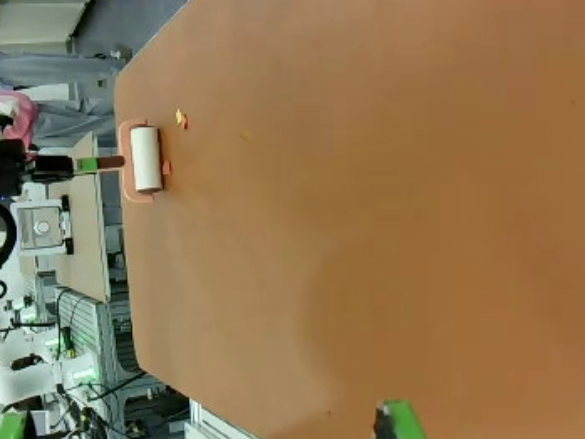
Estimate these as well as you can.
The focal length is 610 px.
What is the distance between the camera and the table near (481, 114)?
Around 408 millimetres
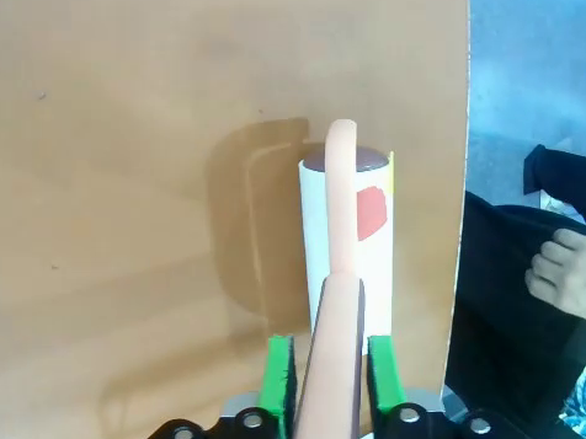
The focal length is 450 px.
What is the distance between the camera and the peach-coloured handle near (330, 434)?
Around 105 millimetres
